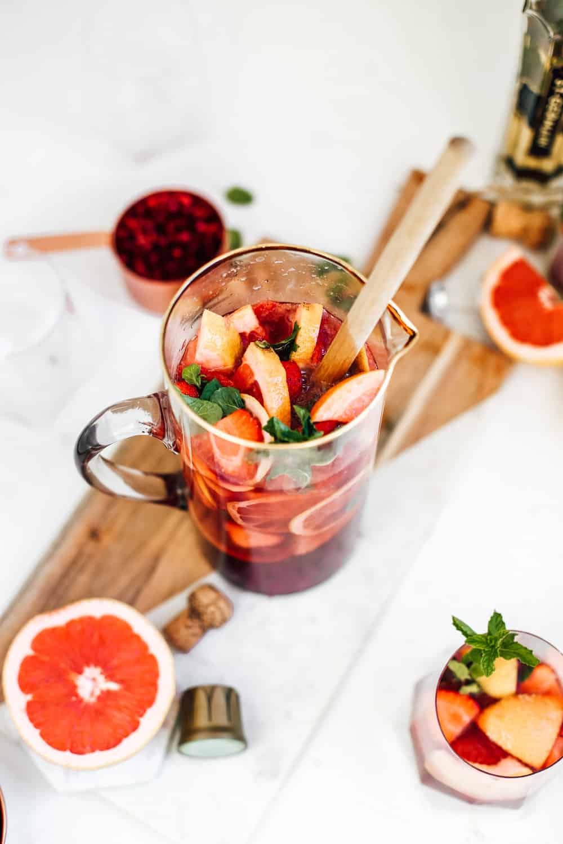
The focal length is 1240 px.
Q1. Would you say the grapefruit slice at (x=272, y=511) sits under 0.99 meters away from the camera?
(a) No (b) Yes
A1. (b) Yes

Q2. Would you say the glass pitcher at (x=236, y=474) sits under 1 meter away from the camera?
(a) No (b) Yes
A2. (b) Yes

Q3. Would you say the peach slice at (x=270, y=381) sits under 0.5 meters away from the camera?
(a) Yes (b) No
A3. (b) No

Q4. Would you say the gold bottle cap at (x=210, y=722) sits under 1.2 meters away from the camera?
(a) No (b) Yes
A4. (b) Yes

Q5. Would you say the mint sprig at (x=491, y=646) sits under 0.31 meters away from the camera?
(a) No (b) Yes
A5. (a) No

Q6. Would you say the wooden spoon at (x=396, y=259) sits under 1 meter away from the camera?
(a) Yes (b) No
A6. (a) Yes

